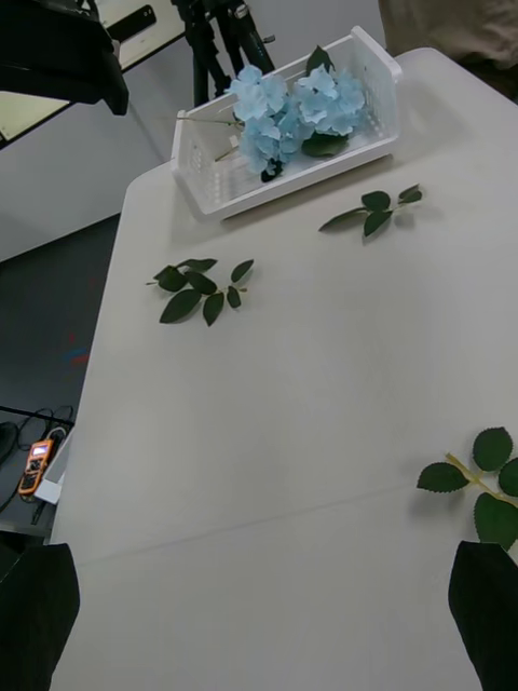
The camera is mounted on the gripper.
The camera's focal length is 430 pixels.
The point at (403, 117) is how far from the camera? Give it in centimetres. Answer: approximately 61.4 cm
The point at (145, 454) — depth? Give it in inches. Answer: approximately 19.4 in
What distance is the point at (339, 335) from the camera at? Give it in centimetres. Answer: approximately 49.2 cm
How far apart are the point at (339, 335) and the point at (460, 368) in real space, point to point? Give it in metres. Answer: approximately 0.135 m
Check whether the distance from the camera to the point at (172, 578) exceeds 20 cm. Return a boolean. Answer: true
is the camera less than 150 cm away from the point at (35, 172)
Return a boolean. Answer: false
